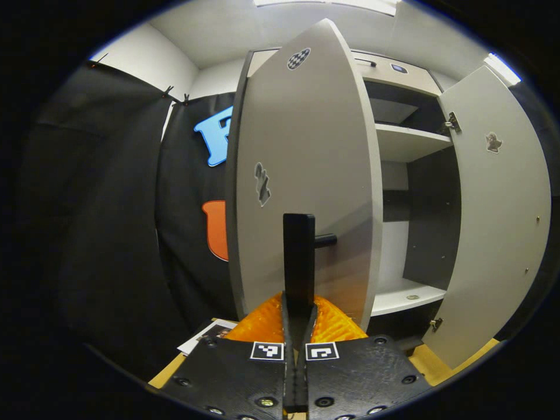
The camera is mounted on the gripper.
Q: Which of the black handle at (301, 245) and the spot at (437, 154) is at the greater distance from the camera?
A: the spot at (437, 154)
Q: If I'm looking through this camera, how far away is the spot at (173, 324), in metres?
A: approx. 0.752 m
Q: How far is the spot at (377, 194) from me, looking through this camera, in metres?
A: approx. 0.111 m
